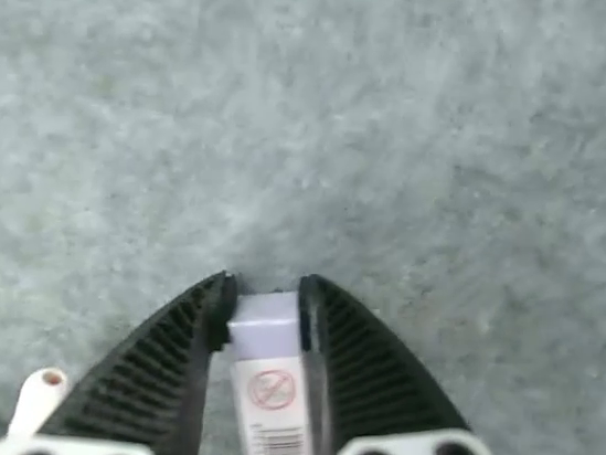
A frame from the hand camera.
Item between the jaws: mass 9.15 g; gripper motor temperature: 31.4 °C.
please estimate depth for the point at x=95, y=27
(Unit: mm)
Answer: 100 mm
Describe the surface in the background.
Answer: A mottled grey surface
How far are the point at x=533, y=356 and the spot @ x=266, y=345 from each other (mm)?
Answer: 61 mm
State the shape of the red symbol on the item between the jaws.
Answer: A circle with a diagonal slash
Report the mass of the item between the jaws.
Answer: The item between the jaws has a mass of 9.15 g.
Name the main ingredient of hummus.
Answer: Chickpeas
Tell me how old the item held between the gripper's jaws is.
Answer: I can't tell the age of the held item from the photo.
